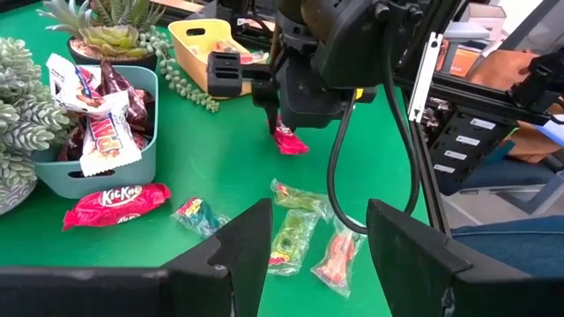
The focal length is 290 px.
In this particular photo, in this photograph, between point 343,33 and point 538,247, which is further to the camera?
point 538,247

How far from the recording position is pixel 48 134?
19.7 centimetres

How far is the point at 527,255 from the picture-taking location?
443mm

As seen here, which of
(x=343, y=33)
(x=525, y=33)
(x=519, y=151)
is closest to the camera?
(x=343, y=33)

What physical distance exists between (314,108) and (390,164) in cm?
19.1

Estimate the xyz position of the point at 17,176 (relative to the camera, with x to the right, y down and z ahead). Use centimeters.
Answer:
(-18.8, 1.1, 19.8)

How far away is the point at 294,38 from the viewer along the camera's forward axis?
23.7 cm

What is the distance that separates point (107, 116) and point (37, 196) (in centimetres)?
10.3

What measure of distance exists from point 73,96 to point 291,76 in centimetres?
17.0

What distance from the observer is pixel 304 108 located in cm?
23.7

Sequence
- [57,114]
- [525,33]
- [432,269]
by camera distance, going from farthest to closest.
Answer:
[525,33] → [57,114] → [432,269]

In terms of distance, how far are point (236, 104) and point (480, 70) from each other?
3.532ft

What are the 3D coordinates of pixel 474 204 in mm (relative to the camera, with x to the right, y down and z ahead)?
(700, 160, 1043)

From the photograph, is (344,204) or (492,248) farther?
(492,248)

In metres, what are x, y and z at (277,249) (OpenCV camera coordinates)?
(-0.007, 0.078, 0.253)

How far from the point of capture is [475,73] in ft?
3.595

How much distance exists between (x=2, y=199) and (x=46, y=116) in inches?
2.50

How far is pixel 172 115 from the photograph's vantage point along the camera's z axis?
371 millimetres

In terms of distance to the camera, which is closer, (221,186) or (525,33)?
(221,186)

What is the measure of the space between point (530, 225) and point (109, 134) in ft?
2.034

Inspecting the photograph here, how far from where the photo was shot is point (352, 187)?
0.337 meters

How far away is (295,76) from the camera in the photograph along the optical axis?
0.798 feet

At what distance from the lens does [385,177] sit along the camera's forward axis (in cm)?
36.0
